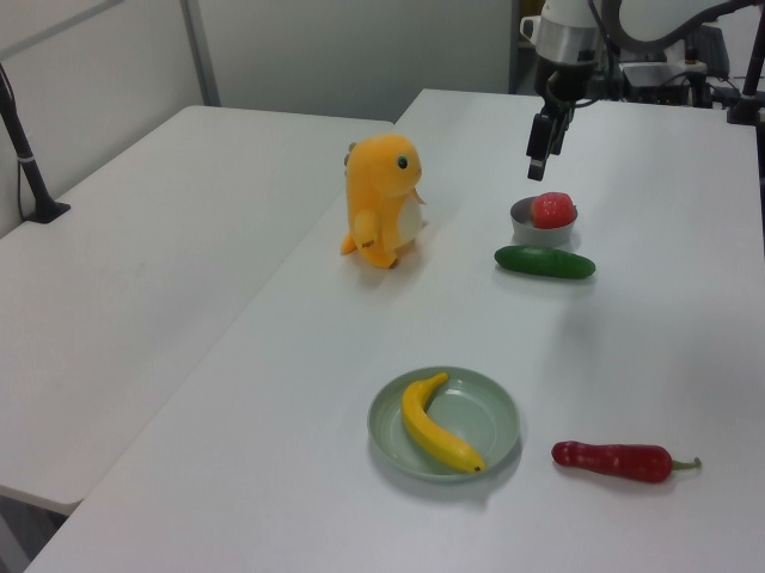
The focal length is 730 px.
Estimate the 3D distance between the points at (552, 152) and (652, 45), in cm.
30.2
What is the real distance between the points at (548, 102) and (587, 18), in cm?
12.1
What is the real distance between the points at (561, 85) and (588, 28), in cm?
8.0
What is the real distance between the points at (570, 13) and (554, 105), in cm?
12.4
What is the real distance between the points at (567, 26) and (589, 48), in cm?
4.2
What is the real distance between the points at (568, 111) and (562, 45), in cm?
11.9
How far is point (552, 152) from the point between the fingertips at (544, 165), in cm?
4.3
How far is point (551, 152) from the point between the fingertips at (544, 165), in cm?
4.4
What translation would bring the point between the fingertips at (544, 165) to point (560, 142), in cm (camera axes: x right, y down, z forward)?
2.7, -3.7, 1.6
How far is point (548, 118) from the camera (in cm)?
97.7
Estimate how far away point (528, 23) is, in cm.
100.1
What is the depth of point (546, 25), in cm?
93.9
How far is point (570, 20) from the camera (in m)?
0.916
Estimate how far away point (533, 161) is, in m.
1.030
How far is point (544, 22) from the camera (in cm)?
94.3
